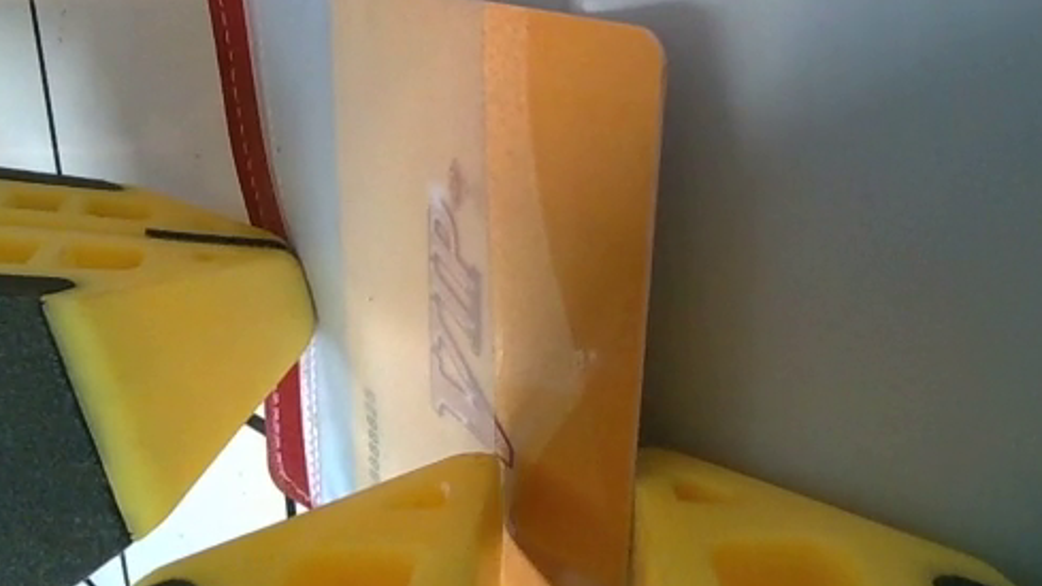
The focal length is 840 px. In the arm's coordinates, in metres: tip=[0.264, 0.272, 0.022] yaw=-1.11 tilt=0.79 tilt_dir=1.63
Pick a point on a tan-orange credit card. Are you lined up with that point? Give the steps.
Tan-orange credit card: pixel (576, 199)
Going straight down, the gripper lands at: (561, 494)
Error right in the image ≈ 0.005 m
Error up in the image ≈ 0.034 m
Image right, in the arm's axes = (cos(yaw), sin(yaw)) = (cos(-1.11), sin(-1.11)) = (0.445, -0.896)
Image up, in the arm's axes = (-sin(yaw), cos(yaw)) = (0.896, 0.445)
Move = error right × image right + error up × image up = 0.005 × (0.445, -0.896) + 0.034 × (0.896, 0.445) = (0.033, 0.011) m
Goal = tip + move = (0.264, 0.272) + (0.033, 0.011) = (0.297, 0.283) m
Distance to move = √(0.033² + 0.011²) = 0.035 m
Lined up (within 0.02 m)? 0.035 ≥ 0.02, so no
